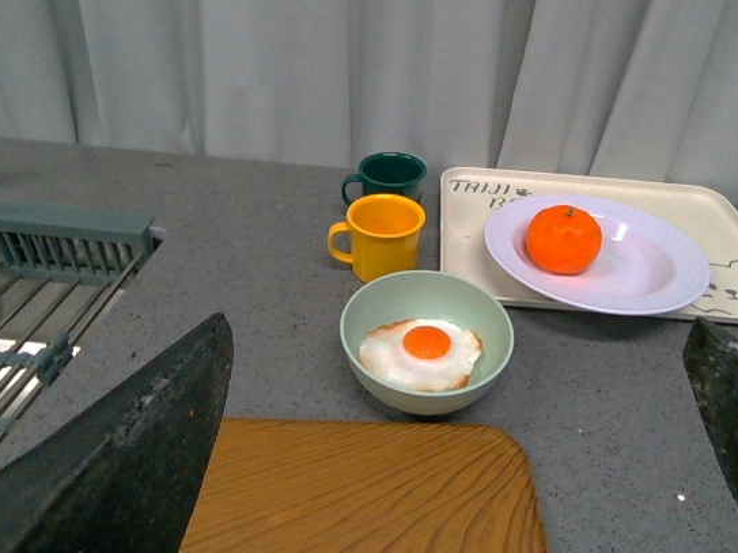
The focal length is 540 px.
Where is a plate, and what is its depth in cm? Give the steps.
Pixel: (651, 271)
Endpoints: (487, 223), (707, 286)
Apparent size = √((707 - 487)² + (286 - 223)²) = 229 px
True size ≈ 22.7 cm
Distance = focal length × true size / apparent size = 540 × 22.7 / 229 = 53.5 cm
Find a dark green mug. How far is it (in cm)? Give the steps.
Pixel: (397, 173)
Endpoints: (344, 179), (424, 175)
Apparent size = √((424 - 344)² + (179 - 175)²) = 80 px
True size ≈ 9.1 cm
Distance = focal length × true size / apparent size = 540 × 9.1 / 80 = 61.4 cm
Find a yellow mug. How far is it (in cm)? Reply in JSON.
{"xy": [382, 223], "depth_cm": 56.1}
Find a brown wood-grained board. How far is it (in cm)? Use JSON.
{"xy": [288, 485], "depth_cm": 35.1}
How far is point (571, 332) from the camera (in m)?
0.51
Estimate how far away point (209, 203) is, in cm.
67.2
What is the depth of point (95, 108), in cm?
76.2
